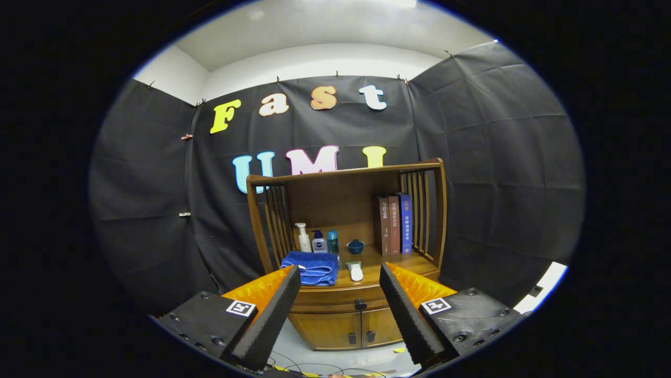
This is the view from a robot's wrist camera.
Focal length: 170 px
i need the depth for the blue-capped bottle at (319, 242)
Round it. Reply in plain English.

The blue-capped bottle at (319, 242) appears at a camera distance of 68 centimeters.

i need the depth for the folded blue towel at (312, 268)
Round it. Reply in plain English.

The folded blue towel at (312, 268) appears at a camera distance of 49 centimeters.

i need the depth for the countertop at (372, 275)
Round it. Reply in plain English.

The countertop at (372, 275) appears at a camera distance of 51 centimeters.

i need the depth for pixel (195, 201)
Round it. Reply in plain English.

Pixel (195, 201) appears at a camera distance of 98 centimeters.

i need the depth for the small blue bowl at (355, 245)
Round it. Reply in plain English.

The small blue bowl at (355, 245) appears at a camera distance of 69 centimeters.

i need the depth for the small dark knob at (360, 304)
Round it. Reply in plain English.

The small dark knob at (360, 304) appears at a camera distance of 43 centimeters.

